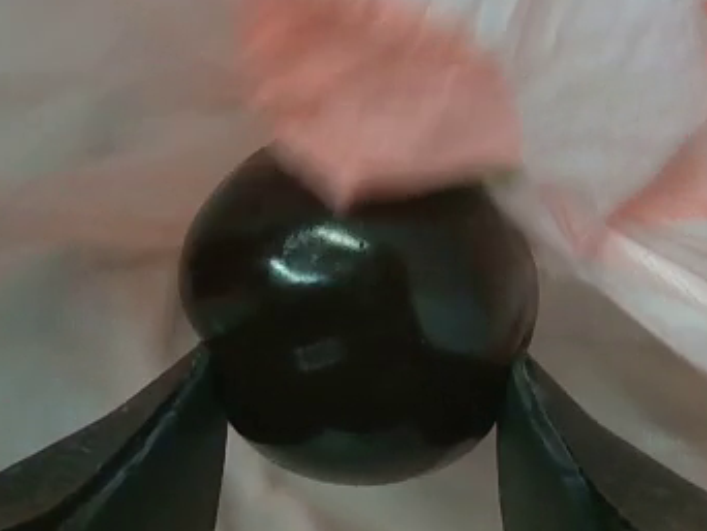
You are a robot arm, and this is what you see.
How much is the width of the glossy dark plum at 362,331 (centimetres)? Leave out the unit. 5.8
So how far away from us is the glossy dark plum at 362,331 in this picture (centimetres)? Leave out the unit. 12.5
